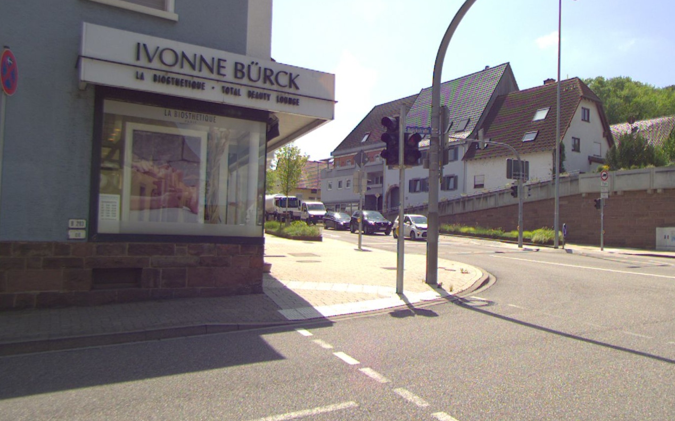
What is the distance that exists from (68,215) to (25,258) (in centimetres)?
79

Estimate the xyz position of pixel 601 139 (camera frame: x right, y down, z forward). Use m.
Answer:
(24.07, -6.25, 46.09)

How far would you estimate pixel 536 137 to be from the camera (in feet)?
143

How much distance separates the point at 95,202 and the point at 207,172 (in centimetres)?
199

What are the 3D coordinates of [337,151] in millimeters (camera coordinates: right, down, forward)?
(57, -7834, 71841)

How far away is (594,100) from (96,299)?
4674 centimetres

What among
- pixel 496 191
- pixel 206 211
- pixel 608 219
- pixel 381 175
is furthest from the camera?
pixel 381 175

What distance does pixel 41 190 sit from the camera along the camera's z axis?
7.88m

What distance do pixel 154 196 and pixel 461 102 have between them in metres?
49.6

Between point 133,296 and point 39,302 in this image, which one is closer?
point 39,302

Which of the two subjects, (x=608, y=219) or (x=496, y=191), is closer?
(x=608, y=219)

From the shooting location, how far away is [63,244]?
8.00 metres

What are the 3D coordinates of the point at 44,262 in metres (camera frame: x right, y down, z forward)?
(-4.19, 0.72, 7.88)

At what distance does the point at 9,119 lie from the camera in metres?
7.72

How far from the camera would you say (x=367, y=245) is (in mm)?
21323

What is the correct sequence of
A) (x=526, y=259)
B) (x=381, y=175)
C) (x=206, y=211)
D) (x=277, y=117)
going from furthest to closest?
(x=381, y=175)
(x=526, y=259)
(x=277, y=117)
(x=206, y=211)

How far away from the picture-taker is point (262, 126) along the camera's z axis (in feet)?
31.0

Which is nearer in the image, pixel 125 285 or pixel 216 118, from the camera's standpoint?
pixel 125 285

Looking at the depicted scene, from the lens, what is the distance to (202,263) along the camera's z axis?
8935 mm

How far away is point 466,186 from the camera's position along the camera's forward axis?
50167mm

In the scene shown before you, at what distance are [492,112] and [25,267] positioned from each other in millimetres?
48447

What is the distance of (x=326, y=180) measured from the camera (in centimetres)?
7232

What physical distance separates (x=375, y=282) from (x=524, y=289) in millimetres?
3009
